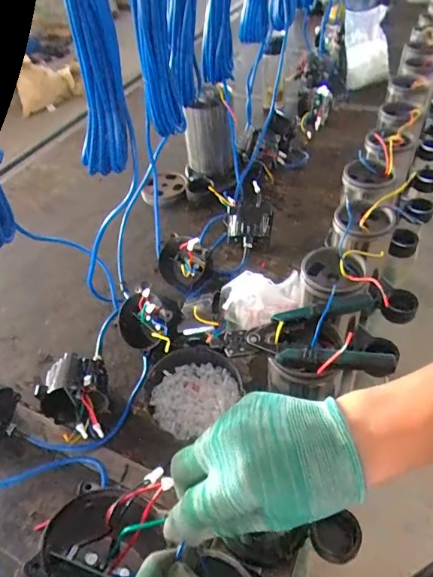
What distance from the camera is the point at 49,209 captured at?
98.3 cm

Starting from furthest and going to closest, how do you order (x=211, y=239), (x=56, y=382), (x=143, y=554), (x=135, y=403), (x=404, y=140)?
(x=211, y=239)
(x=404, y=140)
(x=135, y=403)
(x=56, y=382)
(x=143, y=554)

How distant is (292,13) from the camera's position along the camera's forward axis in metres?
0.982

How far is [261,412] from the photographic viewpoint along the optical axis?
29.0cm

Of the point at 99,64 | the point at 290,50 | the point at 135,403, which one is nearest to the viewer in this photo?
the point at 99,64

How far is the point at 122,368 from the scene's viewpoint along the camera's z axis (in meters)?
0.703

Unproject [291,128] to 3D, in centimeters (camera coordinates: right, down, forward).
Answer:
(20.0, -42.9, 111.8)

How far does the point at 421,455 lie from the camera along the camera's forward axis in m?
0.282

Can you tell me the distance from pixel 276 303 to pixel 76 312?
0.376m

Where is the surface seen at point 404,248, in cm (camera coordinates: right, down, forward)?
(35.8, -7.6, 79.5)

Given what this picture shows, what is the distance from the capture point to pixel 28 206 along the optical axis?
1.025 m

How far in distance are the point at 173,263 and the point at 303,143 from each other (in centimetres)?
57.4

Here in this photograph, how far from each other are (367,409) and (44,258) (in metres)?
0.714

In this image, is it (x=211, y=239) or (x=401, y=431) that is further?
(x=211, y=239)

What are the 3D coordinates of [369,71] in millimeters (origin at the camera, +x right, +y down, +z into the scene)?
(516, -732, 1411)

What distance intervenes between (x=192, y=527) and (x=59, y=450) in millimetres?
402

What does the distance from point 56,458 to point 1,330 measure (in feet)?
0.959

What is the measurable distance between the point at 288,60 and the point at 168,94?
91.3 centimetres

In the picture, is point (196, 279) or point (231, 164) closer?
point (196, 279)

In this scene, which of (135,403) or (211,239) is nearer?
(135,403)

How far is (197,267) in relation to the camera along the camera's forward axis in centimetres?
78.2

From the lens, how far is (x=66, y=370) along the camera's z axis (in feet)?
2.000

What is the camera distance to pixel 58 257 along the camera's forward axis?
827mm
